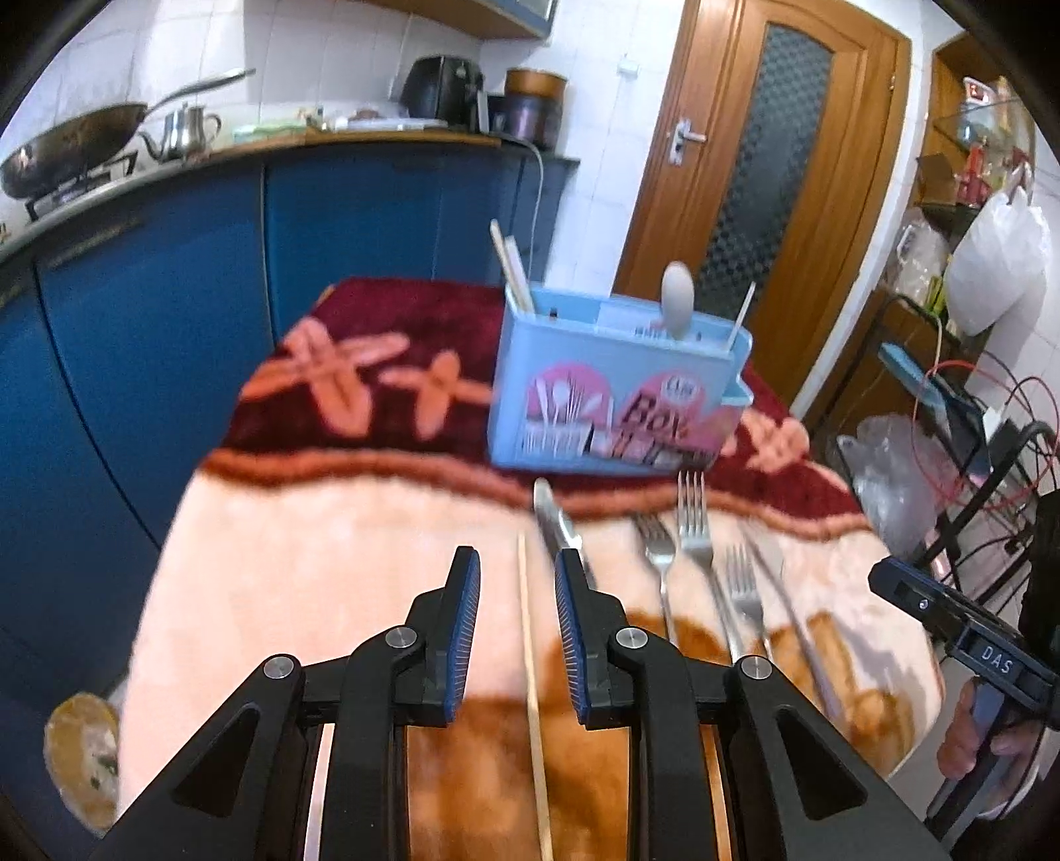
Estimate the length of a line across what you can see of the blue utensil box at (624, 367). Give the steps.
Real size ~ 12.7 cm
Opposite edges: (614, 474), (632, 298)
Size in pixels = sqrt((632 - 614)**2 + (474 - 298)**2) = 177 px
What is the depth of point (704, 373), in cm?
24.0
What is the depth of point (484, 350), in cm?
38.4
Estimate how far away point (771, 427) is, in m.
0.39
